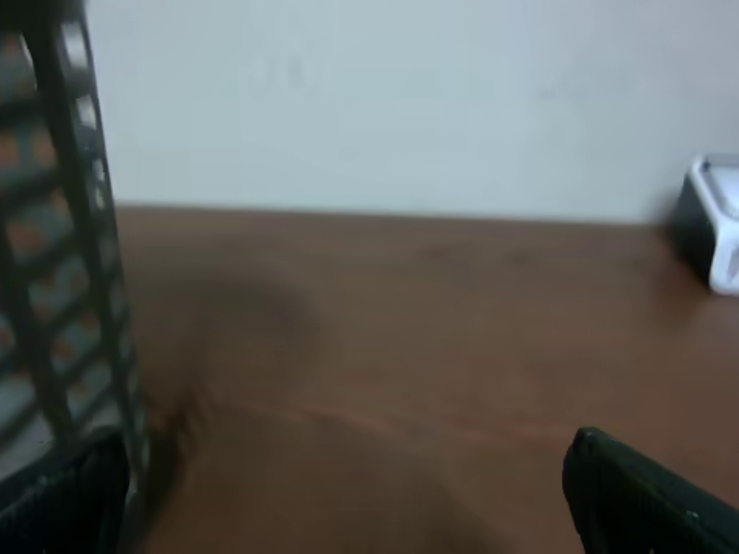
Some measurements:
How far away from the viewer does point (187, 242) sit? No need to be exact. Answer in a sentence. It's about 578 mm away.
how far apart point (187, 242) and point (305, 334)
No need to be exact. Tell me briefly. Around 245 mm, point to point.
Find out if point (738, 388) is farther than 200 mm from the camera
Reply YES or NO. YES
